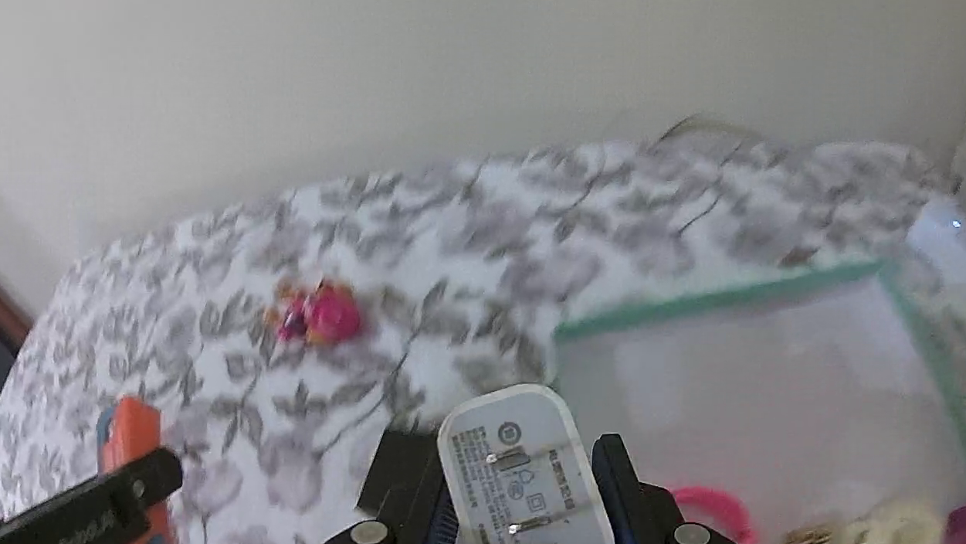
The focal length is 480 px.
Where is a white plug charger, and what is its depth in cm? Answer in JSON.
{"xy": [525, 489], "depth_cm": 8.6}
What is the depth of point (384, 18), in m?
0.360
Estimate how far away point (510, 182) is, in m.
0.408
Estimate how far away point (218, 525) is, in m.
0.254
